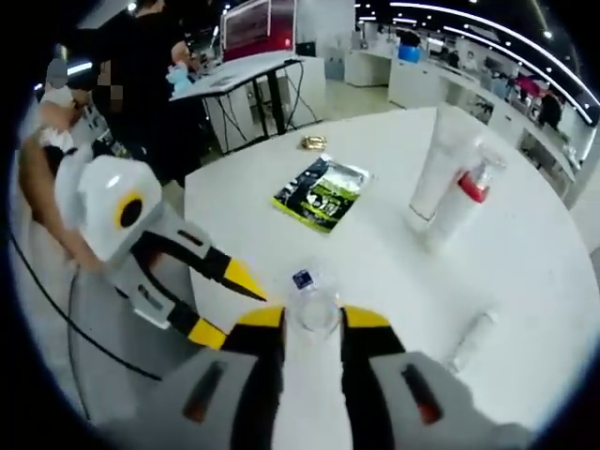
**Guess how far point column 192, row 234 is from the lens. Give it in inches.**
Roughly 5.9 inches.

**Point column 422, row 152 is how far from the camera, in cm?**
I'd say 39.9 centimeters.

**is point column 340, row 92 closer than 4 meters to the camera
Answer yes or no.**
yes

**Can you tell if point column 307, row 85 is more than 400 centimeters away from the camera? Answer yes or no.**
no

